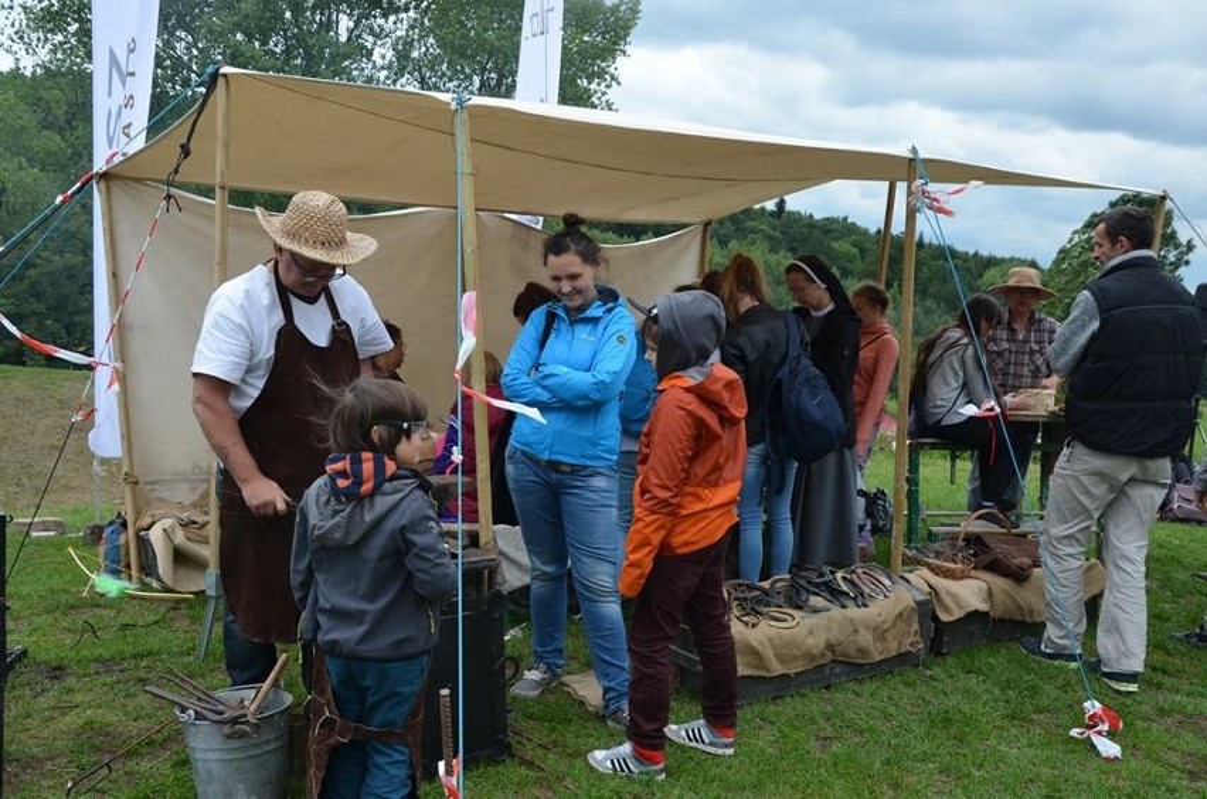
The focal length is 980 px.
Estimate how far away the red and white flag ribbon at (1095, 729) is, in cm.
360.9
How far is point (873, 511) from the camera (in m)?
6.03
